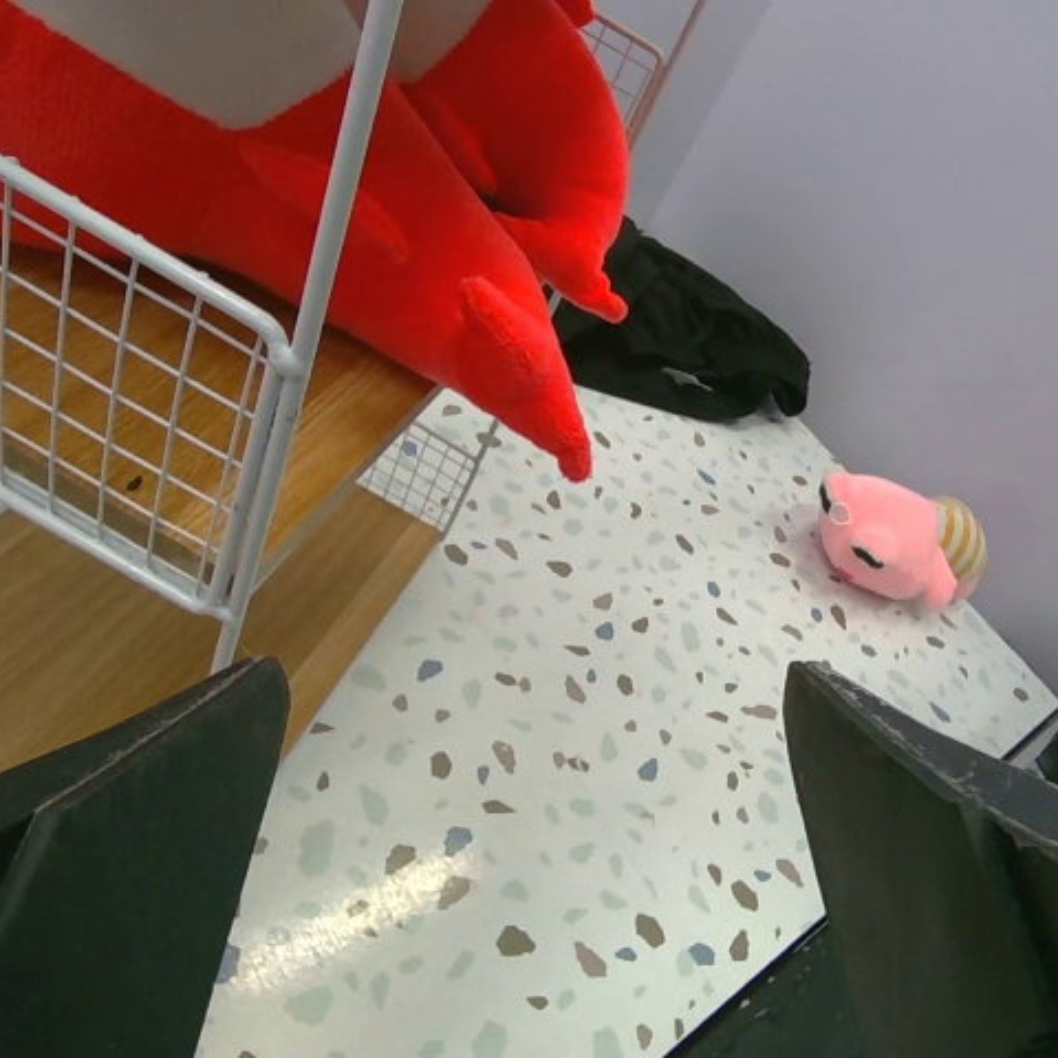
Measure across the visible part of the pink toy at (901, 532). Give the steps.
Real size ~ 8.9 cm
Endpoints: (884, 593), (913, 492)
Size in the image = sqrt((913 - 884)**2 + (593 - 492)**2) = 105 px
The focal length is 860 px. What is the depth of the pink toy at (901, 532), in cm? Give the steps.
Depth = focal length * real size / size in the image = 860 * 8.9 / 105 = 72.9 cm
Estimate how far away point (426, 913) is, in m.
0.408
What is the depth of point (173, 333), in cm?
22.7
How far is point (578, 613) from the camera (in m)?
0.587
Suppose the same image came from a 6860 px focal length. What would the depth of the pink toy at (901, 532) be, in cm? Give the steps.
Depth = focal length * real size / size in the image = 6860 * 8.9 / 105 = 581.5 cm
